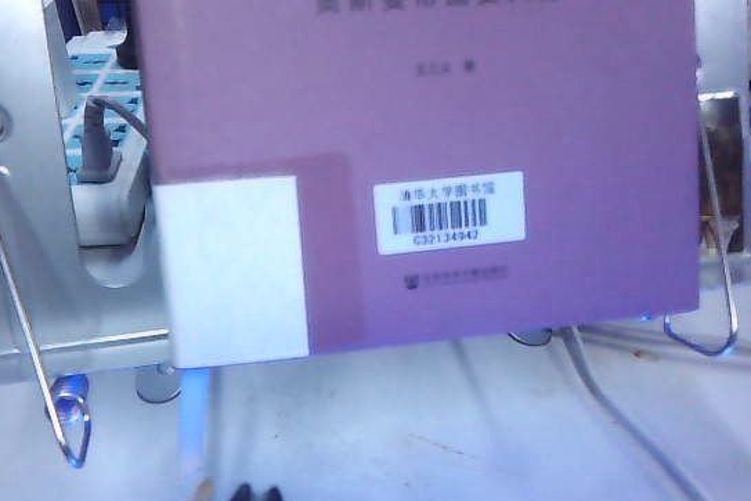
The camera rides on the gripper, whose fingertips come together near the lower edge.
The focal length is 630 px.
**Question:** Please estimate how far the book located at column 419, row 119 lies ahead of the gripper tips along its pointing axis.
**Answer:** Moving straight along its axis, the tool tip reaches the level of the book located at column 419, row 119 after 87 millimetres.

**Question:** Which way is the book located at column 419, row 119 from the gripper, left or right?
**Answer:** Relative to the end effector, the book located at column 419, row 119 falls on the right.

